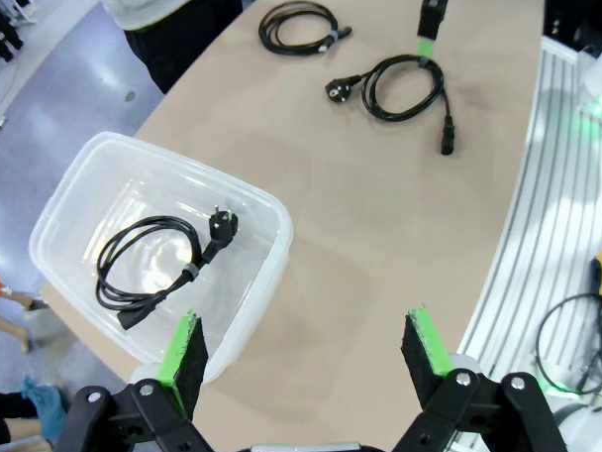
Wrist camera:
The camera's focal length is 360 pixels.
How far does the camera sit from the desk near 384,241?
0.447 m.

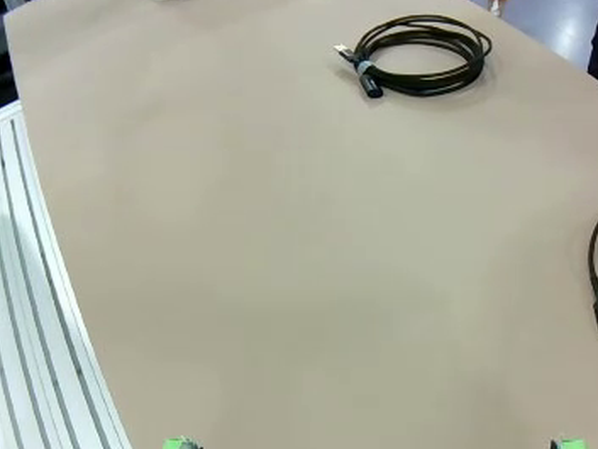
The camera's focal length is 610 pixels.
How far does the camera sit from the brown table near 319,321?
0.453 m.

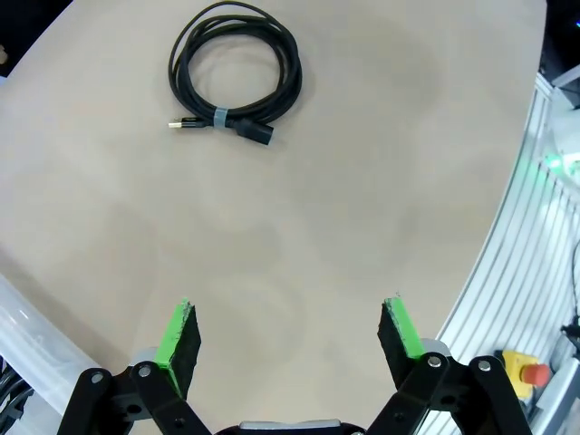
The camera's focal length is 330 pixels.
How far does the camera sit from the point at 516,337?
0.480 m.

